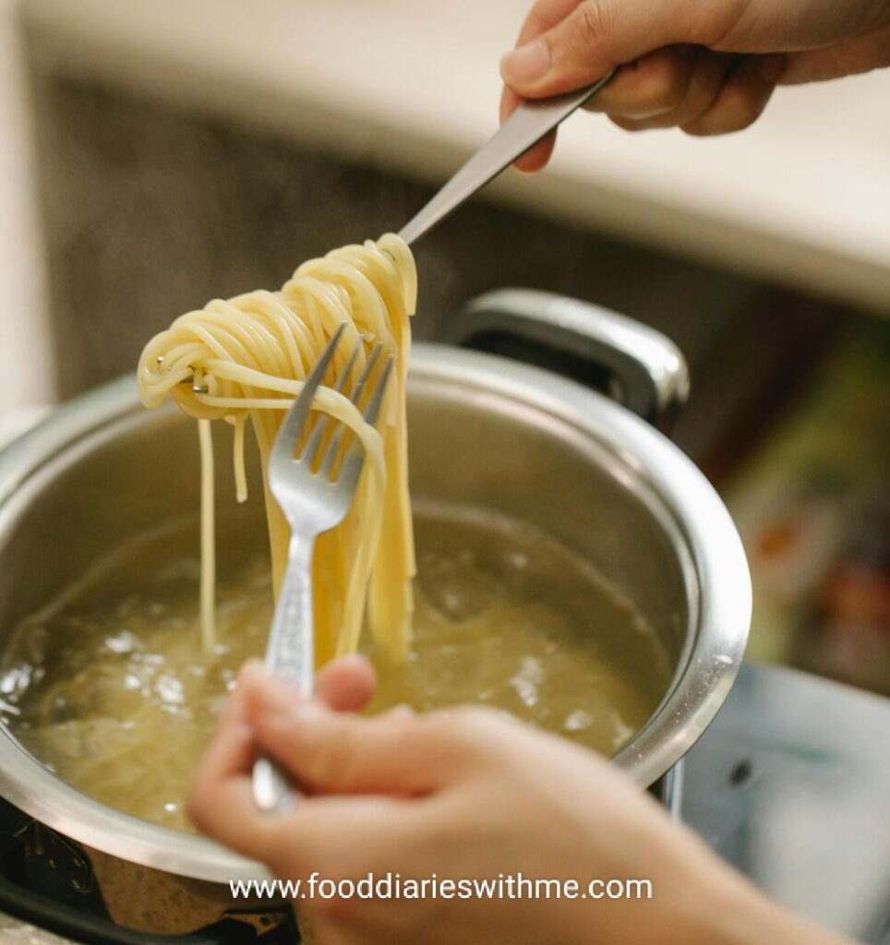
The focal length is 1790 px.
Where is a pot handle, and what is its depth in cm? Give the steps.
Position in the image: (579, 347)
Edges: (465, 307), (689, 387)
Apparent size = √((689 - 465)² + (387 - 307)²) = 238 px
True size ≈ 10.4 cm
Distance from the camera = focal length × true size / apparent size = 1790 × 10.4 / 238 = 78.2 cm
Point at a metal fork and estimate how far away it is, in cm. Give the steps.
Position in the image: (306, 520)
Edges: (261, 807), (344, 323)
Apparent size = √((344 - 261)² + (807 - 323)²) = 491 px
True size ≈ 16.8 cm
Distance from the camera = focal length × true size / apparent size = 1790 × 16.8 / 491 = 61.2 cm
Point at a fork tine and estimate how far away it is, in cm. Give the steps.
Position in the image: (303, 404)
Edges: (276, 463), (344, 321)
Apparent size = √((344 - 276)² + (463 - 321)²) = 157 px
True size ≈ 5.5 cm
Distance from the camera = focal length × true size / apparent size = 1790 × 5.5 / 157 = 62.7 cm
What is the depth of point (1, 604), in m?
0.722
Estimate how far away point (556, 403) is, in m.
0.763
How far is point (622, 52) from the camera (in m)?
0.728
